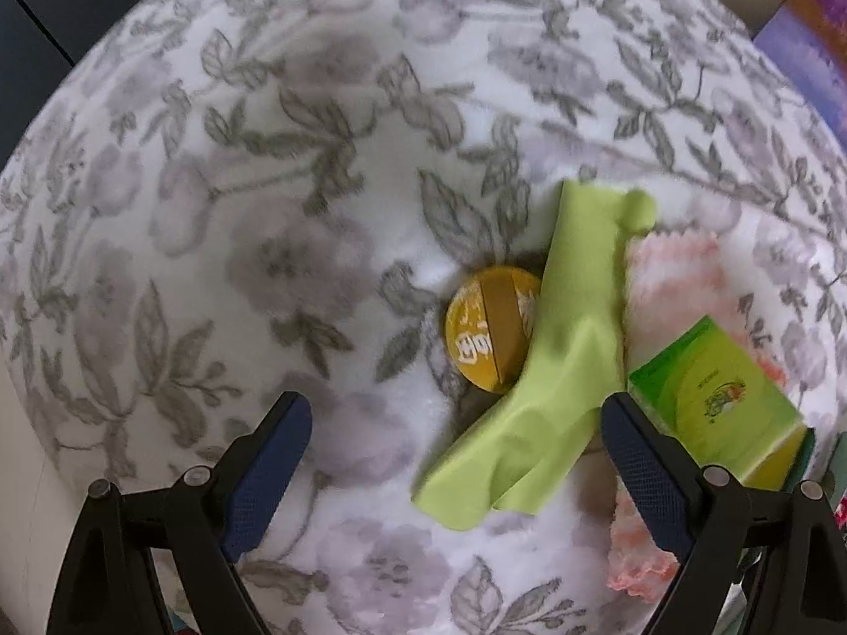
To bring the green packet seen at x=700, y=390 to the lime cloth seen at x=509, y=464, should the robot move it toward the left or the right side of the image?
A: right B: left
B
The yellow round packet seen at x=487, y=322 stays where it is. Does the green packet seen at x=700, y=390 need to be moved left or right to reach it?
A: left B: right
A
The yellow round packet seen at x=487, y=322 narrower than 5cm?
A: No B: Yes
B
